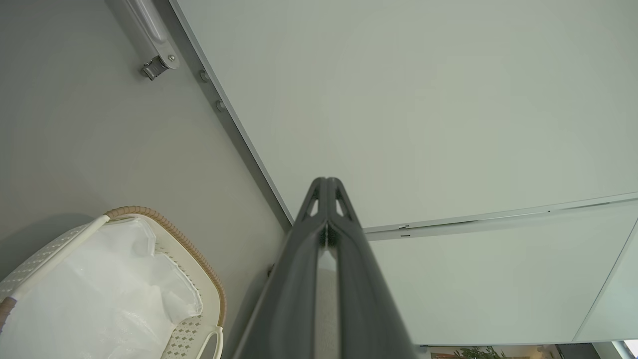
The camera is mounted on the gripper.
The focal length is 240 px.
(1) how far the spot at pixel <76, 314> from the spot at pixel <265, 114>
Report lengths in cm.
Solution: 61.6 centimeters
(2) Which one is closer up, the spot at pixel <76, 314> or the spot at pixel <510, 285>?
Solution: The spot at pixel <76, 314>
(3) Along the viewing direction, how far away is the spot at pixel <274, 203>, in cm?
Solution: 104.3 centimeters
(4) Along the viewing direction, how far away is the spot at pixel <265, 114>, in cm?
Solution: 73.9 centimeters
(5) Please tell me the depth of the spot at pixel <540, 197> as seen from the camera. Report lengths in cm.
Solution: 72.5 centimeters
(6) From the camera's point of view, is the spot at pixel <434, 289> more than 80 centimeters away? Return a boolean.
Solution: True
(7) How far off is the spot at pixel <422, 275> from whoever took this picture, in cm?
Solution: 102.6 centimeters
